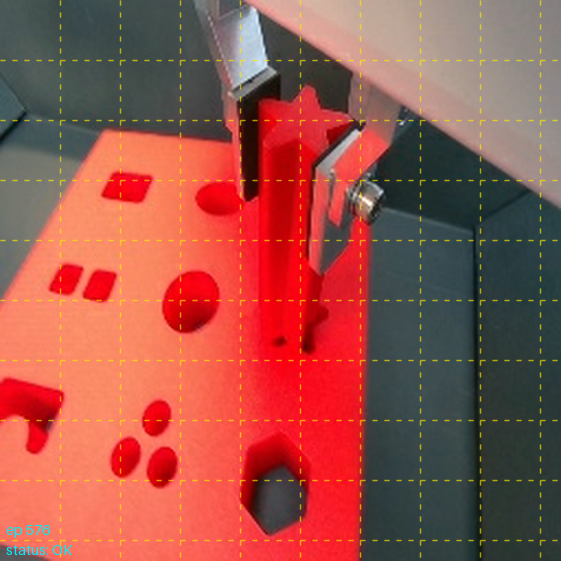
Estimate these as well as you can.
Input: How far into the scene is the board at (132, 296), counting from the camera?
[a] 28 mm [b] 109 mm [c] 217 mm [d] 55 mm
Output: c
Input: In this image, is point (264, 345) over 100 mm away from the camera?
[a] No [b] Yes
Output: b
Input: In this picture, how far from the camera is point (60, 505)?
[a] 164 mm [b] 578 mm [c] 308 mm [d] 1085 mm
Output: a
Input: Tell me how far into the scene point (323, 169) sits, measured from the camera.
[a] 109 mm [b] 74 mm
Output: a
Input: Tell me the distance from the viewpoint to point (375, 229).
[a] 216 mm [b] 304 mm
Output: b
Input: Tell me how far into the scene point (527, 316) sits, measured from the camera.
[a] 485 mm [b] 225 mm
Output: b
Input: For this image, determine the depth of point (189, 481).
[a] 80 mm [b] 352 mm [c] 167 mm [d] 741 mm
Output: c
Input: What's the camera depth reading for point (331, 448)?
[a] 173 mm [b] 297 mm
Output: a
